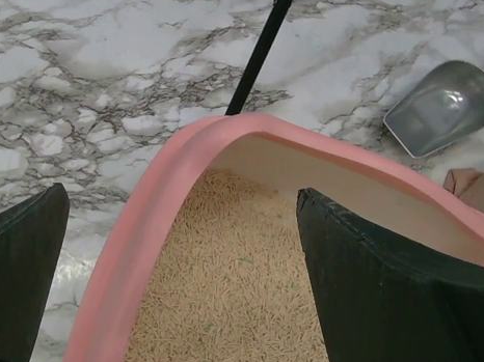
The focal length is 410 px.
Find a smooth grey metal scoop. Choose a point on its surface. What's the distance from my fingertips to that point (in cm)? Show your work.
Where the fingertips would meet: pixel (180, 197), depth ≈ 14.9 cm
Smooth grey metal scoop: pixel (455, 100), depth ≈ 47.0 cm
Ahead = object depth - fingertip depth = 47.0 - 14.9 = 32.1 cm
Right of the fingertips ≈ 30.7 cm
Down from the fingertips ≈ -7.2 cm
Distance = √(ahead² + right² + down²) = √(32.1² + 30.7² + (-7.2)²) = 45.0 cm
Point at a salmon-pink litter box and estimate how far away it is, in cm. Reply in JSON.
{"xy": [359, 185], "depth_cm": 30.4}
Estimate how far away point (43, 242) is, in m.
0.127
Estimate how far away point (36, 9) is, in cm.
44.5
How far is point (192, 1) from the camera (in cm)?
47.5
